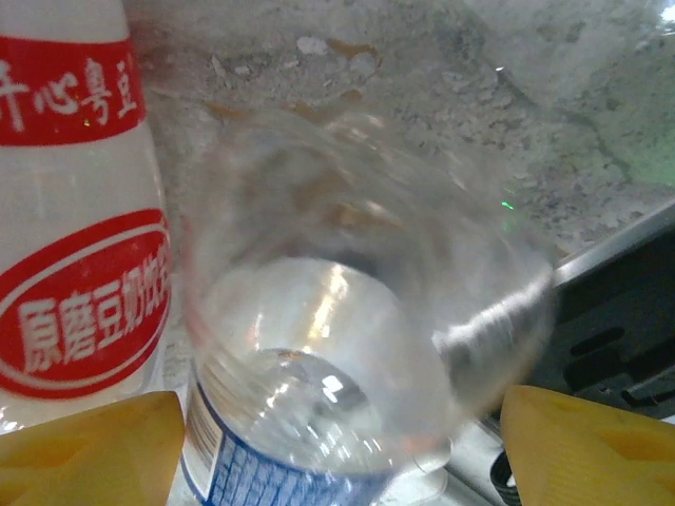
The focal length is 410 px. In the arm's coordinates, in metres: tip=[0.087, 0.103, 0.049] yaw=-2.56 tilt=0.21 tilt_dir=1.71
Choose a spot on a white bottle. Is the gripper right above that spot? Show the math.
White bottle: pixel (85, 294)
Where the gripper would land: (347, 359)
Error right in the picture ≈ -0.045 m
Error up in the picture ≈ 0.035 m
Picture right, in the arm's axes = (cos(yaw), sin(yaw)) = (cos(-2.56), sin(-2.56)) = (-0.836, -0.549)
Picture up, in the arm's axes = (-sin(yaw), cos(yaw)) = (0.549, -0.836)
Move = error right * picture right + error up * picture up = -0.045 * (-0.836, -0.549) + 0.035 * (0.549, -0.836) = (0.057, -0.005) m
Target = tip + move = (0.087, 0.103) + (0.057, -0.005) = (0.144, 0.098) m
Length of the move = sqrt(0.057^2 + (-0.005)^2) = 0.057 m
Lined up (within 0.02 m)? 0.057 >= 0.02, so no
